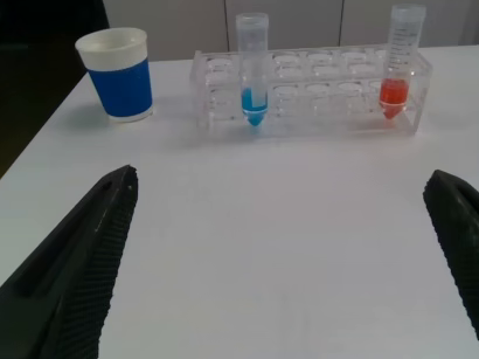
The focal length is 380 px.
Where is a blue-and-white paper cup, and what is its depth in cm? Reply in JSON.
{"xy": [113, 50], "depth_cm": 39.5}
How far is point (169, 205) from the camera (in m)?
0.342
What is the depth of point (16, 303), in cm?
7.0
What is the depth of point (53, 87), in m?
2.367
